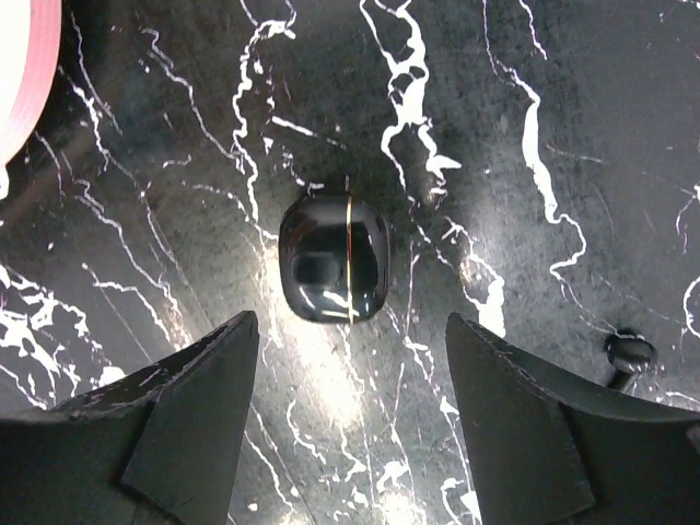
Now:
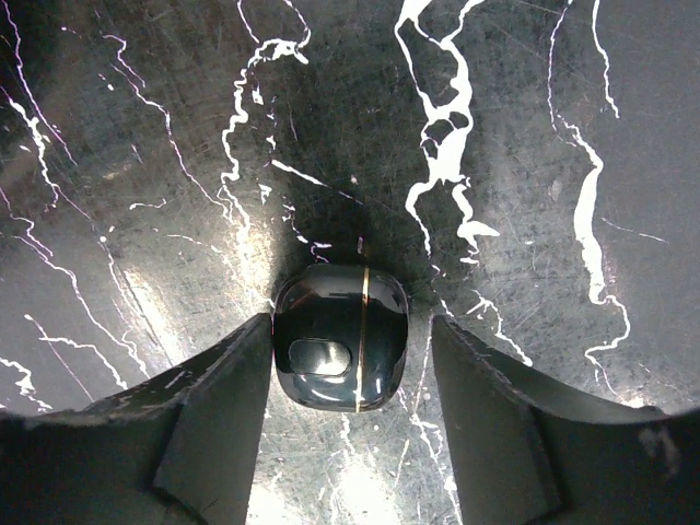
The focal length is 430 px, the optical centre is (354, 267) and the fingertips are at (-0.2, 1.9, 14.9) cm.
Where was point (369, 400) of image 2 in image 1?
[361, 314]
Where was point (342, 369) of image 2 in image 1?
[334, 282]
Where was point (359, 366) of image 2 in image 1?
[348, 280]
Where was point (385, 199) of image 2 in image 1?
[364, 143]
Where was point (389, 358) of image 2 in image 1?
[374, 272]
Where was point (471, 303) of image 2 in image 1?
[445, 229]
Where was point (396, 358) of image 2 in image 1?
[380, 273]
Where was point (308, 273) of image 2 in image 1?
[303, 204]
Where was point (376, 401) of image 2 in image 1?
[367, 315]
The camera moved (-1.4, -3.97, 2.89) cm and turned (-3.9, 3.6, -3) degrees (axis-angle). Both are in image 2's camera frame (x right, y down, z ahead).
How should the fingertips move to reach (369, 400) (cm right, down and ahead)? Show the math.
In image 1: (361, 314)
Lens distortion: small
With the camera's turn undone = (361, 314) rotated by (3.9, -3.6, 3) degrees = (332, 284)
Parallax in y = 284 - 400 = -116 px
Pixels from centre = 284 - 267 = 17 px
Depth = (focal length · move down - pixels from centre · move ahead) / parallax = (430 · (-3.97) - 17 · 2.89) / (-116) = (-1707.1 - 49.13) / (-116) = -1756.23 / (-116) = 15.1 cm
Right of the camera = (x - centre x) · depth / focal length = (369 - 354) · 15.1 / 430 = 0.5 cm
Down from the camera = (y - centre y) · depth / focal length = (400 - 267) · 15.1 / 430 = 4.7 cm
From the fingertips = (right, down, depth) - fingertips = (0.5, 4.7, 15.1) - (-0.2, 1.9, 14.9) = (0.7, 2.8, 0.2) cm
Would closing now pinch that exact spot? no
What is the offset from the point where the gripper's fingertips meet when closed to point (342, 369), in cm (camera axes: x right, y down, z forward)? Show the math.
In image 1: (334, 282)
Lens distortion: small
With the camera's turn undone = (334, 282) rotated by (3.9, -3.6, 3) degrees = (307, 251)
Parallax in y = 251 - 369 = -118 px
Pixels from centre = 251 - 267 = -16 px
Depth = (focal length · move down - pixels from centre · move ahead) / parallax = (430 · (-3.97) - (-16) · 2.89) / (-118) = (-1707.1 - (-46.24)) / (-118) = -1660.86 / (-118) = 14.1 cm
Right of the camera = (x - centre x) · depth / focal length = (342 - 354) · 14.1 / 430 = -0.4 cm
Down from the camera = (y - centre y) · depth / focal length = (369 - 267) · 14.1 / 430 = 3.3 cm
From the fingertips = (right, down, depth) - fingertips = (-0.4, 3.3, 14.1) - (-0.2, 1.9, 14.9) = (-0.2, 1.4, -0.8) cm
Would closing now pinch that exact spot? yes
